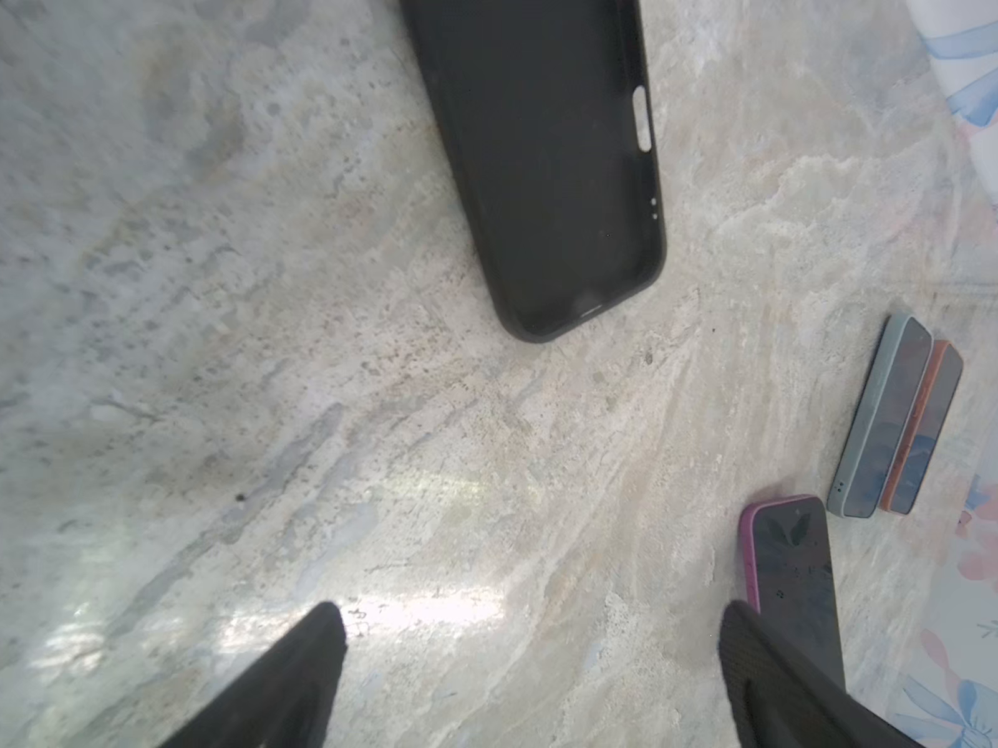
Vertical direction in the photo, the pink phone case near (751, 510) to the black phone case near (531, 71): up.
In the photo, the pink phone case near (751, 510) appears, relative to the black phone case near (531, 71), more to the right.
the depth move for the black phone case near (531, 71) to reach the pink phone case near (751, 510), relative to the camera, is farther
